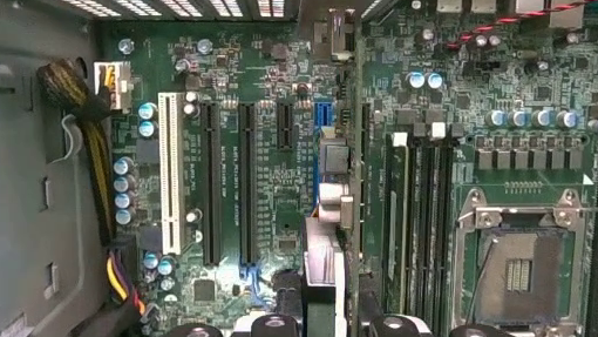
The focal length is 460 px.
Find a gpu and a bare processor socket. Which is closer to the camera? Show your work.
Gpu: pixel (325, 251), depth ≈ 13.8 cm
Bare processor socket: pixel (522, 269), depth ≈ 26.8 cm
Comparison: 13.8 < 26.8
Answer: gpu
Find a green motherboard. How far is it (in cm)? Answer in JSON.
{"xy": [277, 88], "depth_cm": 25.2}
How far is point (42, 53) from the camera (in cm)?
19.3
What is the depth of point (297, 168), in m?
0.257
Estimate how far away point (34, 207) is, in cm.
18.8
